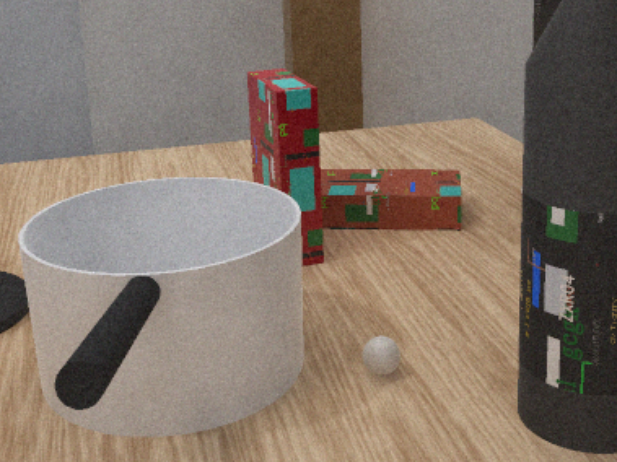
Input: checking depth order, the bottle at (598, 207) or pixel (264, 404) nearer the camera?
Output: the bottle at (598, 207)
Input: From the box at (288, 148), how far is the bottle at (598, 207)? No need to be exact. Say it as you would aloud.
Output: thirty-five centimetres
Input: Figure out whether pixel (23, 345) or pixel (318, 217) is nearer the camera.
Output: pixel (23, 345)
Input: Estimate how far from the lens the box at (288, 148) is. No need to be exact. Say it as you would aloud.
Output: eighty-two centimetres
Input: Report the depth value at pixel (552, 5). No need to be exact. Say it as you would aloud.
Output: seventy-nine centimetres
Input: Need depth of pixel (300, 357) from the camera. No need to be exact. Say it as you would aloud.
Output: sixty-eight centimetres
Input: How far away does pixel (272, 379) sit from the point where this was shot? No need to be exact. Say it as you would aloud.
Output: sixty-four centimetres
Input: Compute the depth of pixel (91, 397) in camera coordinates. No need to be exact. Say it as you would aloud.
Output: forty-one centimetres
